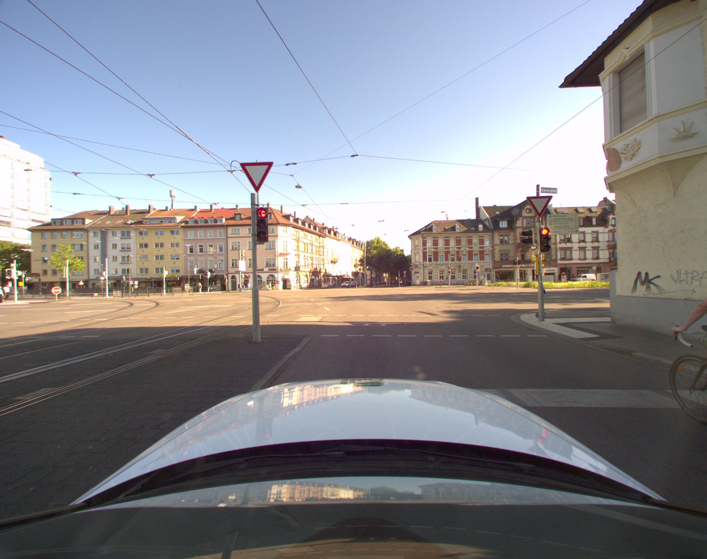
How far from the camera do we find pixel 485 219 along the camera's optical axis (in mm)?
60629

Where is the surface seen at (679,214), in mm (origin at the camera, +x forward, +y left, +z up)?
(6016, -7310, 1423)

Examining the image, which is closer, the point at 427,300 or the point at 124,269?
the point at 427,300

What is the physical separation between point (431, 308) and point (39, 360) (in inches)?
490

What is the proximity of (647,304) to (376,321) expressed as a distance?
7.22m

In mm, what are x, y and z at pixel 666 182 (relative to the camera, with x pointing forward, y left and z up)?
(6180, -7193, 2205)

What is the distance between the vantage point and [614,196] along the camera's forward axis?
748 centimetres

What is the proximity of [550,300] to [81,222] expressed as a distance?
285 ft

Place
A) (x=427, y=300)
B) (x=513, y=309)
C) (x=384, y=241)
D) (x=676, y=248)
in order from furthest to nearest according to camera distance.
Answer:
(x=384, y=241) → (x=427, y=300) → (x=513, y=309) → (x=676, y=248)

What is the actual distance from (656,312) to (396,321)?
21.8 feet

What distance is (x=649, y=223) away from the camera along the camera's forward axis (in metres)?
6.69

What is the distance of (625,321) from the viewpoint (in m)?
7.28

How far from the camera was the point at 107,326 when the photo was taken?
909cm

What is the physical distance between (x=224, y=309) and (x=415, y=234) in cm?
4979

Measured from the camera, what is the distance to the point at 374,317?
10.1 m

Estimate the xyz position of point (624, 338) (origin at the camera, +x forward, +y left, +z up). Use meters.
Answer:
(6.14, -6.17, -1.38)

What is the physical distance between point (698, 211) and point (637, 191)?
1.42 m

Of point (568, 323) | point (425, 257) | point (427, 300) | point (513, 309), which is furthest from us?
point (425, 257)

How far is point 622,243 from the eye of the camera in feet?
24.3

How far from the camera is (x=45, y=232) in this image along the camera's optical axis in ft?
193

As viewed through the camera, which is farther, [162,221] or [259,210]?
[162,221]

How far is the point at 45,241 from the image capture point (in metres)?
59.0

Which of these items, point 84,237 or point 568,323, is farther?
point 84,237
